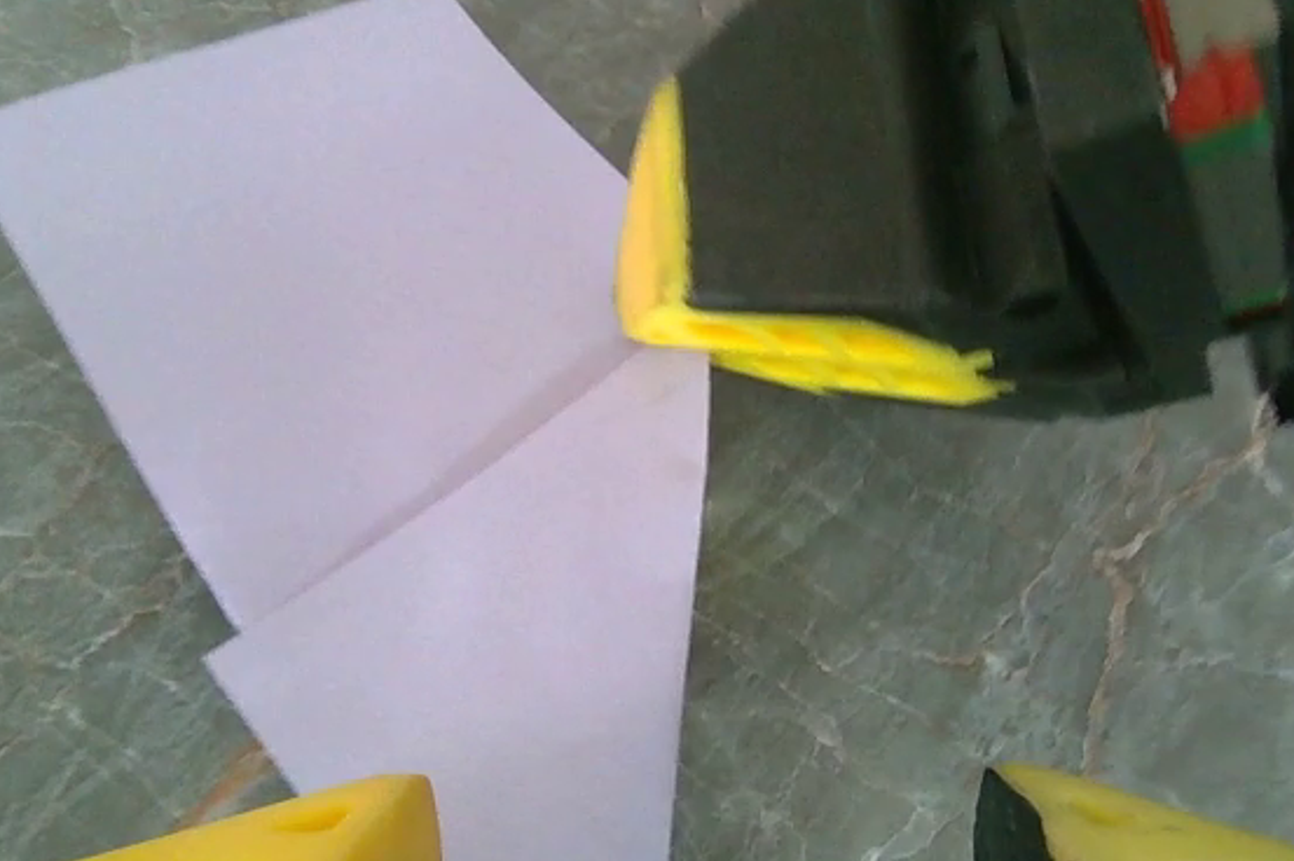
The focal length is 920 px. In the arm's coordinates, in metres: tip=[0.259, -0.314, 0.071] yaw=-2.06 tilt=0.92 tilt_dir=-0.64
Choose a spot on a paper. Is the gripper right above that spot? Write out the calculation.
Paper: at (314, 242)
Spot straight below the gripper: (636, 858)
Offset right in the image ~ -0.068 m
Offset up in the image ~ 0.112 m
Image right, in the arm's axes = (cos(yaw), sin(yaw)) = (cos(-2.06), sin(-2.06)) = (-0.470, -0.883)
Image up, in the arm's axes = (-sin(yaw), cos(yaw)) = (0.883, -0.470)
Move = offset right * image right + offset up * image up = -0.068 * (-0.470, -0.883) + 0.112 * (0.883, -0.470) = (0.131, 0.007) m
Target = tip + move = (0.259, -0.314) + (0.131, 0.007) = (0.390, -0.307) m
Distance to move = sqrt(0.131**2 + 0.007**2) = 0.131 m
Lined up (within 0.02 m)? 0.131 >= 0.02, so no
